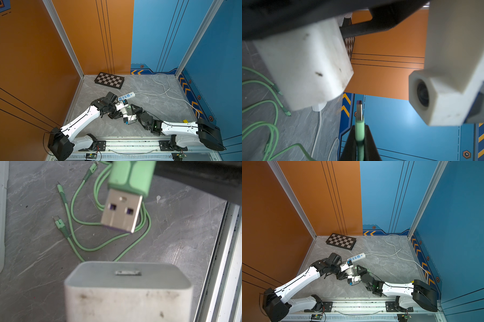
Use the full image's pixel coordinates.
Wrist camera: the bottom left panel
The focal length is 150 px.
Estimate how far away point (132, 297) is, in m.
0.057
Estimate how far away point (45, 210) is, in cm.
24.1
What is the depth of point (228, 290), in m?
0.257
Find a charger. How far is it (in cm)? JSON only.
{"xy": [125, 318], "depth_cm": 5.9}
